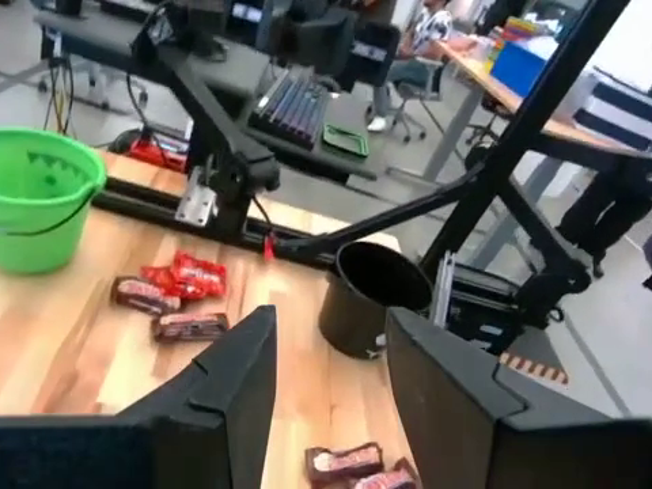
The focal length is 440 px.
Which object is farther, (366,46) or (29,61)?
(29,61)

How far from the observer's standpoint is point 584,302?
10.439 feet

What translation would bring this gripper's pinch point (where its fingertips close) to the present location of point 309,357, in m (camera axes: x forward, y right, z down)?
(0.488, -0.026, 0.134)

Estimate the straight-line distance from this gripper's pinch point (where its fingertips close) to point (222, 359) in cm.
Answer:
4.1

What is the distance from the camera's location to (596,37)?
0.57 meters

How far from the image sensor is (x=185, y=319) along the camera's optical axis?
0.53 metres

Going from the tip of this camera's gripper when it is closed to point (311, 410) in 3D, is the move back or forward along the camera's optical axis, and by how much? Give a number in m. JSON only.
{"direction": "forward", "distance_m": 0.421}

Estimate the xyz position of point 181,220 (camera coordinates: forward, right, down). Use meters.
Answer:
(0.696, -0.235, -0.038)

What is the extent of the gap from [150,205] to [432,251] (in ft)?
1.58

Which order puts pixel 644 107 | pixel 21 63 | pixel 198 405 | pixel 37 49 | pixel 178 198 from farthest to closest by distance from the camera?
pixel 37 49
pixel 21 63
pixel 644 107
pixel 178 198
pixel 198 405

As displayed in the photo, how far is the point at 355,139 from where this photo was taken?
3.728ft

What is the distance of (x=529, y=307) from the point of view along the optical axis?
0.88m

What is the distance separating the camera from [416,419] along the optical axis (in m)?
0.09

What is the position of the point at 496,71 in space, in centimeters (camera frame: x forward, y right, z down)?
(265.3, 99.1, -101.3)

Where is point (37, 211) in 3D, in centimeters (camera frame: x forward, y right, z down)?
(44.1, -30.5, -3.5)

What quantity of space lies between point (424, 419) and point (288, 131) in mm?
954

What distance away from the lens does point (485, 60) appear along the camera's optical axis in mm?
3014

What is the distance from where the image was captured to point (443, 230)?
74.8cm

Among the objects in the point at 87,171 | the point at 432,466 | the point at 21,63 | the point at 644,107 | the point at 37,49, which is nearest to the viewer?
the point at 432,466

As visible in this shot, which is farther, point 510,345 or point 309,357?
point 510,345

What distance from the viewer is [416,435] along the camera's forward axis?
0.289ft

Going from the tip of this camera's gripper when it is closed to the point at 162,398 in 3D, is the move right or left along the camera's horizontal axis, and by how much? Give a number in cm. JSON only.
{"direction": "left", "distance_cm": 2.5}

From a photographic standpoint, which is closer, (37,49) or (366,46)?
(366,46)

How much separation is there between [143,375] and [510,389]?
0.49 metres

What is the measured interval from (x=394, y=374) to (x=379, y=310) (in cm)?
46.6

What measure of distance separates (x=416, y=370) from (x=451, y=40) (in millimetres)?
3909

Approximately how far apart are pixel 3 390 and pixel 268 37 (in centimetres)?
42.9
